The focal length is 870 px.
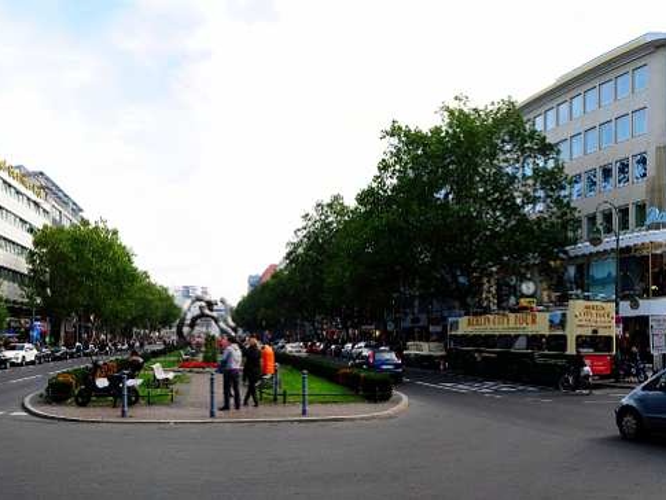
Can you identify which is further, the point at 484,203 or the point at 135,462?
the point at 484,203

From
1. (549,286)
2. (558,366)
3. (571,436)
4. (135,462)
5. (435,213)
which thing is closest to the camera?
(135,462)

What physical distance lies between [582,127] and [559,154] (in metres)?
4.10

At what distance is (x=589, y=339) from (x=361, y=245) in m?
29.6

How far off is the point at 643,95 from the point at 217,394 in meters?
43.3

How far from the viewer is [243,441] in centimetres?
1602

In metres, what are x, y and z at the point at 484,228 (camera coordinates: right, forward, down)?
(9.10, 54.72, -1.30)

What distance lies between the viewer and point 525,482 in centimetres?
1178

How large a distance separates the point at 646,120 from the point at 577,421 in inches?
1719

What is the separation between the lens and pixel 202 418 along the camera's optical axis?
65.2 feet

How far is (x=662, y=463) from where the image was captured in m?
13.7

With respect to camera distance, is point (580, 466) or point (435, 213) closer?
point (580, 466)

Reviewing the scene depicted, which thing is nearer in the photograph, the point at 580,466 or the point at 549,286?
the point at 580,466

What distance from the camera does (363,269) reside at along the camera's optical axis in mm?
63185

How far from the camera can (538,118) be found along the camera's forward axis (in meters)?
73.0

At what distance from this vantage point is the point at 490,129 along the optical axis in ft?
181

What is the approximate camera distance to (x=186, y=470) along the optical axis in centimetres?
1249

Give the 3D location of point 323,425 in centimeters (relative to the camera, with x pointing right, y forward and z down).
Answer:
(-23, 1935, 386)

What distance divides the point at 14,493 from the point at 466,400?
18839 mm

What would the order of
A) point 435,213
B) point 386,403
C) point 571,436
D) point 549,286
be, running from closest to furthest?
1. point 571,436
2. point 386,403
3. point 435,213
4. point 549,286

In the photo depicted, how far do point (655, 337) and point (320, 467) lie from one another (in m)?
25.1

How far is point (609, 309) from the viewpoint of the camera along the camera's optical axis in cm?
3584

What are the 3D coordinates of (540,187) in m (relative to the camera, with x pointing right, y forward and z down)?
(12.98, 57.15, -3.95)
